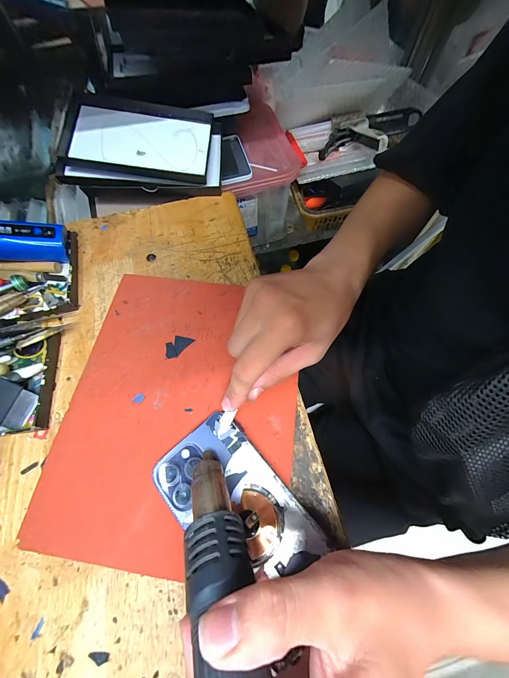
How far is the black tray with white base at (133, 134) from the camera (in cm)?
32.5
